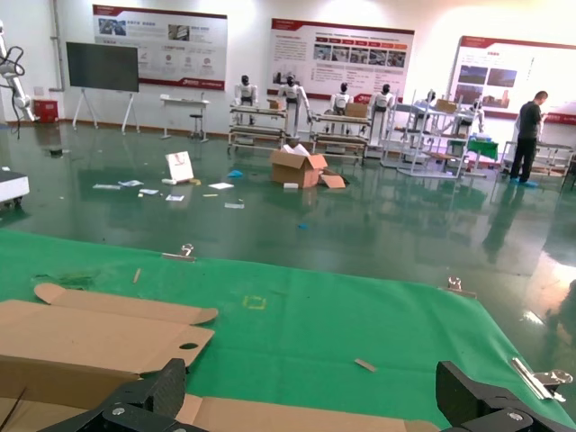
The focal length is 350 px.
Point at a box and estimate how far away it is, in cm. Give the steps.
Pixel: (291, 168)
Opposite edges: (272, 167), (320, 172)
Size in the image = sqrt((320 - 272)**2 + (172 - 167)**2) = 48 px
Actual size ~ 58.6 cm
Depth = focal length * actual size / size in the image = 350 * 58.6 / 48 = 427.3 cm
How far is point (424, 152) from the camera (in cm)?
570.2
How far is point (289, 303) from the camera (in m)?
0.634
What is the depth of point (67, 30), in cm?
575.4
